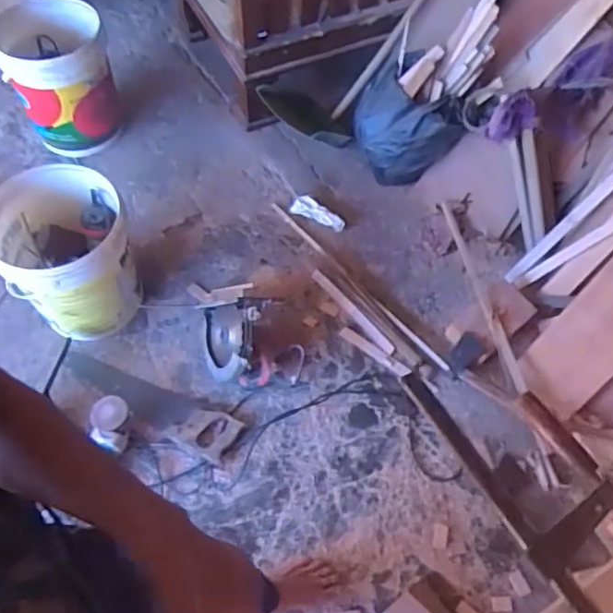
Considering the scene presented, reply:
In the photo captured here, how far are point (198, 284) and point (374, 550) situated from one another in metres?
0.841

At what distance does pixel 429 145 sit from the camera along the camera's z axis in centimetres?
173.0

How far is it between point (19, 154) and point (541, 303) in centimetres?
166.2

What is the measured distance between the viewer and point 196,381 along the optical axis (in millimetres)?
1503

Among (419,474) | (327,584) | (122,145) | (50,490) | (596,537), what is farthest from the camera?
(122,145)

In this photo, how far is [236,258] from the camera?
1.692 meters

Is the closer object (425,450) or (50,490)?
(50,490)

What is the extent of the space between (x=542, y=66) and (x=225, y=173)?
3.275 feet

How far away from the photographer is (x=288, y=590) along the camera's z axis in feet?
4.146

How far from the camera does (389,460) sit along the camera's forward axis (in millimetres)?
1426

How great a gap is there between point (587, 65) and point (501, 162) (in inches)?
12.83

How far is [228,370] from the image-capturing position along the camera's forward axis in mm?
1403

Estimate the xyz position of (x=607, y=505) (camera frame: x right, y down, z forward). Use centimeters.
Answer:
(34.0, 22.4, 66.8)

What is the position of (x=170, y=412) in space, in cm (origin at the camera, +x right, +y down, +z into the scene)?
(-33.6, 26.0, 145.3)

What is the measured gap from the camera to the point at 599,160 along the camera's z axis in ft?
5.284

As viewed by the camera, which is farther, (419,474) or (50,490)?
(419,474)

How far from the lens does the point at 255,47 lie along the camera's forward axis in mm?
1715

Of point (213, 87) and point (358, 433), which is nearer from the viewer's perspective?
point (358, 433)

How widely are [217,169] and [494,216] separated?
2.850 feet

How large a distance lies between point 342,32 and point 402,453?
1268 millimetres

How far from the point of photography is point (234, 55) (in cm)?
176.7

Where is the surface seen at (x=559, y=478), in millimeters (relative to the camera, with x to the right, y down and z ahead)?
(588, 399, 1374)

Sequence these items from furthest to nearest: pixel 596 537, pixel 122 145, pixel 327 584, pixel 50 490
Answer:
pixel 122 145, pixel 327 584, pixel 596 537, pixel 50 490
